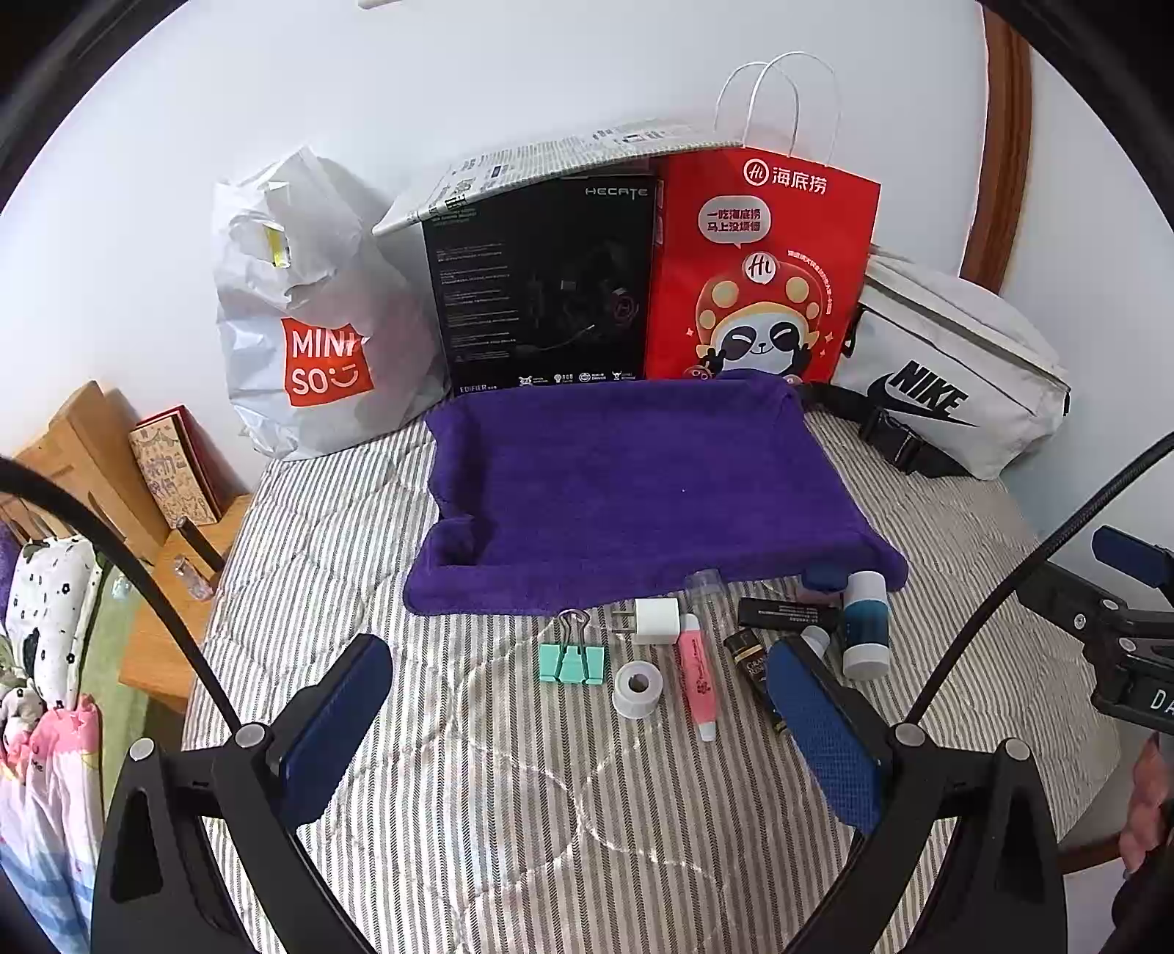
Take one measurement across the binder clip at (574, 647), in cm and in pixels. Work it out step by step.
True size ~ 4.3 cm
Edge pixels: (538, 647), (604, 647)
Size in the image = 604 - 538 = 66 px
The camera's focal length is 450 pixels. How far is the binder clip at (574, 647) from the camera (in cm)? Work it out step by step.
Depth = focal length * true size / size in the image = 450 * 4.3 / 66 = 29.3 cm
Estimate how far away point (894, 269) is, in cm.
34.6
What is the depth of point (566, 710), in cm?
26.7
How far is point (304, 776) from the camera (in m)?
0.059
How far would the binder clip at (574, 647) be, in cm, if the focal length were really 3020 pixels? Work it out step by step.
Depth = focal length * true size / size in the image = 3020 * 4.3 / 66 = 196.8 cm
